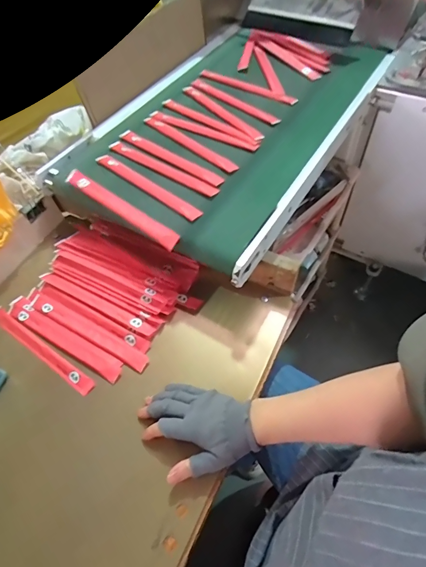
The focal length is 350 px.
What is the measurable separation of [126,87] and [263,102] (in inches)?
13.92

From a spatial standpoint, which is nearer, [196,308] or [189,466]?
[189,466]

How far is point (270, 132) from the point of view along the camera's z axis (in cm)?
66.1

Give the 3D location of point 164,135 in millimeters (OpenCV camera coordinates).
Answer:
(-92, -281, 670)

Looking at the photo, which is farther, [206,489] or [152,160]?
[152,160]

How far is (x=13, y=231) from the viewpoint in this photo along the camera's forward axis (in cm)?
63.7

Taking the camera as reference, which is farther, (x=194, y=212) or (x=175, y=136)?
(x=175, y=136)

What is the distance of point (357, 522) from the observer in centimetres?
22.6

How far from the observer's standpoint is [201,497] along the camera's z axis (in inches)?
17.32

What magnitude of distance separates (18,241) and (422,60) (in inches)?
33.37

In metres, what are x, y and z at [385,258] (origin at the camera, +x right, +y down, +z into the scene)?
(0.510, -0.073, 1.045)

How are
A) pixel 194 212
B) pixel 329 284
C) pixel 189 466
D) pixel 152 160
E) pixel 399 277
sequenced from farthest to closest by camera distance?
pixel 329 284
pixel 399 277
pixel 152 160
pixel 194 212
pixel 189 466

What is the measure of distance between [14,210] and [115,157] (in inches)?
8.56

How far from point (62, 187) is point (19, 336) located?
26.7cm

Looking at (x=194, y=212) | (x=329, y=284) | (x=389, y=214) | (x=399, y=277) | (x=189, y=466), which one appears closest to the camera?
(x=189, y=466)

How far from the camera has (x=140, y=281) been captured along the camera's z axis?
0.591m

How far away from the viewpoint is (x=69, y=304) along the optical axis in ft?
1.959

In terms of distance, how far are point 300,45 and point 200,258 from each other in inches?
24.67

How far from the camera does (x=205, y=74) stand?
77.7 centimetres

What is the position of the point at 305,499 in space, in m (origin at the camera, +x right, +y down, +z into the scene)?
(0.101, 0.236, 0.386)

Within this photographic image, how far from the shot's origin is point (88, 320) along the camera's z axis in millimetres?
576

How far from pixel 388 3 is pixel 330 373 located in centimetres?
92.0

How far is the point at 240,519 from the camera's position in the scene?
751 mm
